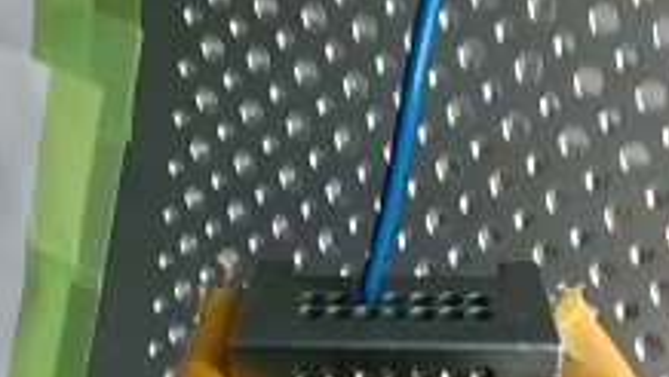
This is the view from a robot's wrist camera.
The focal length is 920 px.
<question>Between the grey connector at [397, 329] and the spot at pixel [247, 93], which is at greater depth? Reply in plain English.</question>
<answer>Ranking the grey connector at [397, 329] and the spot at pixel [247, 93] by depth, the farther comes out as the spot at pixel [247, 93].</answer>
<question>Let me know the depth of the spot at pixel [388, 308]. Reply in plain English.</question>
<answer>From where the picture was taken, the spot at pixel [388, 308] is about 12.2 cm away.</answer>
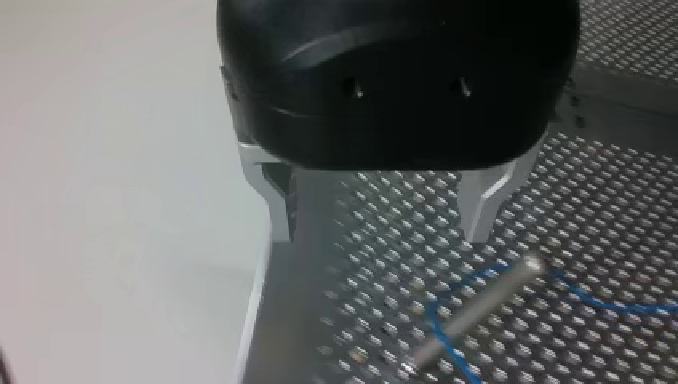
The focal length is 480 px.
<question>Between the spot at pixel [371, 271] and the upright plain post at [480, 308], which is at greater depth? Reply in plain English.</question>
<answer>Ranking the spot at pixel [371, 271] and the upright plain post at [480, 308] by depth, the farther comes out as the spot at pixel [371, 271].</answer>
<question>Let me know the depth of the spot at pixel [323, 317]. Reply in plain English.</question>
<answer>From where the picture was taken, the spot at pixel [323, 317] is about 33.4 cm away.</answer>
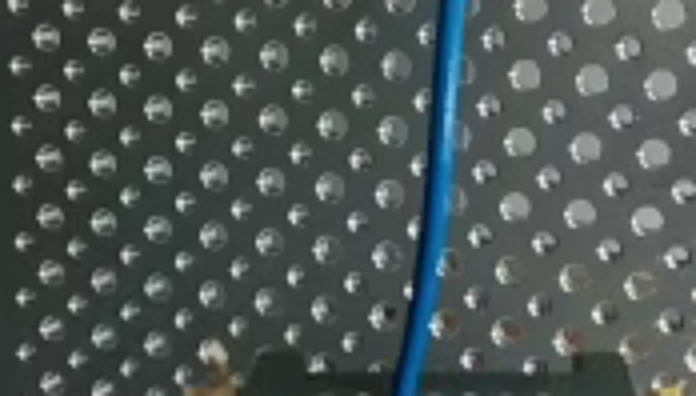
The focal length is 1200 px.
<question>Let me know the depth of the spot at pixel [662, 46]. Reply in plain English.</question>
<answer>From where the picture was taken, the spot at pixel [662, 46] is about 34.4 cm away.</answer>
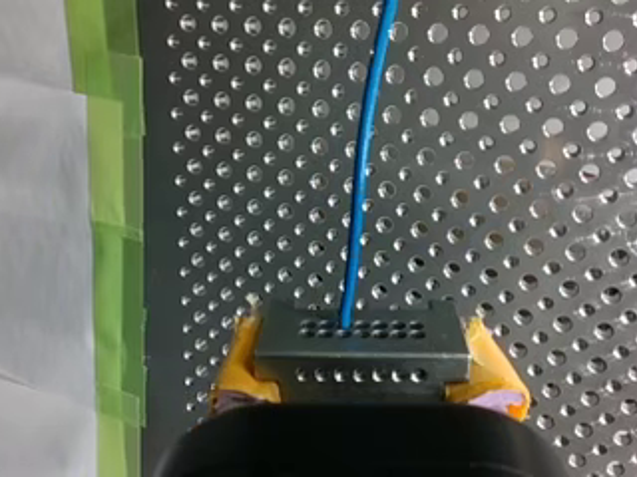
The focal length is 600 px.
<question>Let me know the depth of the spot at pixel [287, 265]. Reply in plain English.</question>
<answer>From where the picture was taken, the spot at pixel [287, 265] is about 36.2 cm away.</answer>
